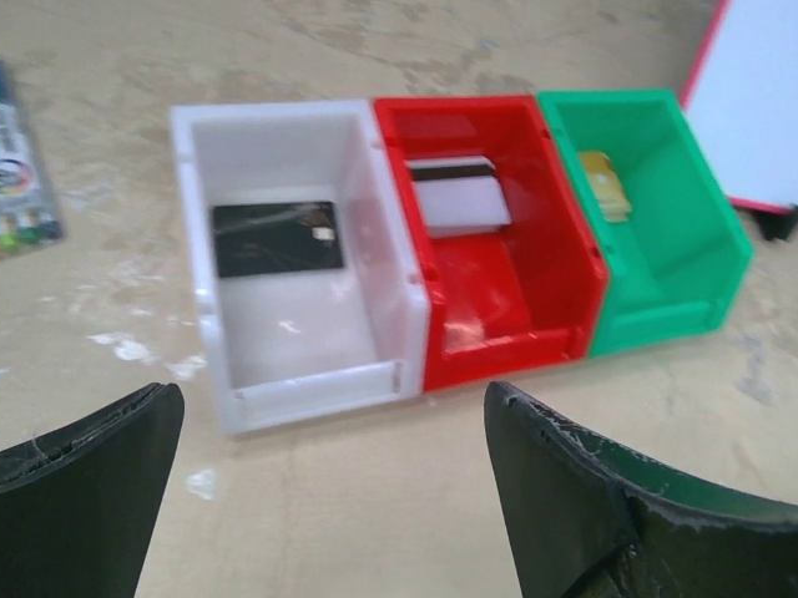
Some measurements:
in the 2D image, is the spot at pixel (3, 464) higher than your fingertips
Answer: No
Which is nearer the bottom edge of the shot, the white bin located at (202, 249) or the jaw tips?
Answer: The jaw tips
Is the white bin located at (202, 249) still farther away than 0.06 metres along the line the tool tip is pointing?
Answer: Yes
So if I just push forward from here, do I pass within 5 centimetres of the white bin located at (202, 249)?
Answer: No
